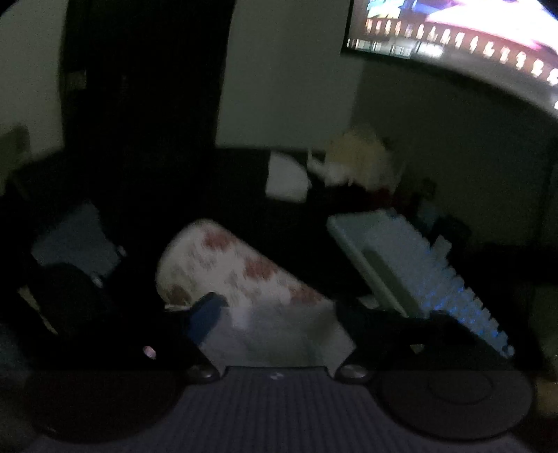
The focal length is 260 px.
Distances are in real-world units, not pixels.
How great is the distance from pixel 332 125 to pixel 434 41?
2.153ft

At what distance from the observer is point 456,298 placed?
10.39 inches

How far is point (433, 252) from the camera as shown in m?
0.326

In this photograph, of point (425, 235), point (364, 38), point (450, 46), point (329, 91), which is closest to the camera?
point (450, 46)

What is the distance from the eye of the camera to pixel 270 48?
3.166 feet

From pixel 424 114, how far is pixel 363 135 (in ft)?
0.573

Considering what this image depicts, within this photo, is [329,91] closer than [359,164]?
No

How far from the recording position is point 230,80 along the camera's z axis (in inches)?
42.88

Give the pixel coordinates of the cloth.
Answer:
(279, 328)

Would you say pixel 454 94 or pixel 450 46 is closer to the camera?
pixel 450 46

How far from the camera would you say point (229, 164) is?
18.86 inches

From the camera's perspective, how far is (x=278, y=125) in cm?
115.4

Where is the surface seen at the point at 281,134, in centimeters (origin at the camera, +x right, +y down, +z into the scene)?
(1.4, -47.1, 115.8)

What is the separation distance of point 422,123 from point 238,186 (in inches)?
17.28

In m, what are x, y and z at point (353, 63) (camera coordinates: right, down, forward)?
(0.236, -0.549, 0.677)

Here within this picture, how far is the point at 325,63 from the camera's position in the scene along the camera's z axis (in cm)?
80.5

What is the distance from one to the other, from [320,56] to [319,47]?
0.044 metres

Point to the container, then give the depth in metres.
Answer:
[223,268], 0.163 metres

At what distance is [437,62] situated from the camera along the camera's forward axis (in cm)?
20.0
